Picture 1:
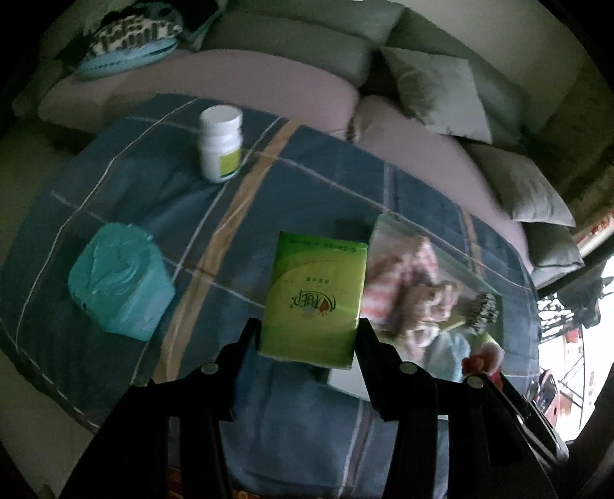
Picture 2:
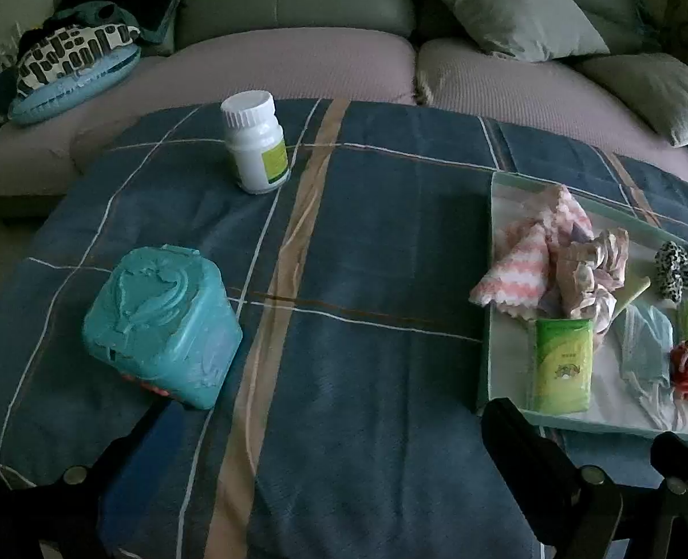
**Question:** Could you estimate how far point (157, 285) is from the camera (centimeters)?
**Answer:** about 18.0cm

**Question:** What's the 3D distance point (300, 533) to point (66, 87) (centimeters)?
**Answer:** about 104.7cm

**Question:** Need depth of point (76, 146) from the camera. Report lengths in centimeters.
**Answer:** about 60.7cm

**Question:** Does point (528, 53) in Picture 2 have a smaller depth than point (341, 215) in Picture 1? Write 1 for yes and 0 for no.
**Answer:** 0

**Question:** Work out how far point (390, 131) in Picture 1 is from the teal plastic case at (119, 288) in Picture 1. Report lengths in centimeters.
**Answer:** about 65.7cm

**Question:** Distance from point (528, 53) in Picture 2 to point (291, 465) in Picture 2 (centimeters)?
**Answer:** about 90.7cm

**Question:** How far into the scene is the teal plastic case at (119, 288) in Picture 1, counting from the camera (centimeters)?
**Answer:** about 13.3cm

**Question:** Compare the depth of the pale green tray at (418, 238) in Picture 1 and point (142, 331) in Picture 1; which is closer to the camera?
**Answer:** point (142, 331) in Picture 1

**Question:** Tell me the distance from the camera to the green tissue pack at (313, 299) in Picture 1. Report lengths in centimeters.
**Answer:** about 10.8cm

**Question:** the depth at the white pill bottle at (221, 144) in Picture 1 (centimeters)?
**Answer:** about 24.6cm

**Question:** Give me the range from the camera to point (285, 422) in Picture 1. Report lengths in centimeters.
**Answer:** about 19.1cm

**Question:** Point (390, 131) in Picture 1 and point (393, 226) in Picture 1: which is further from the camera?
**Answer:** point (390, 131) in Picture 1

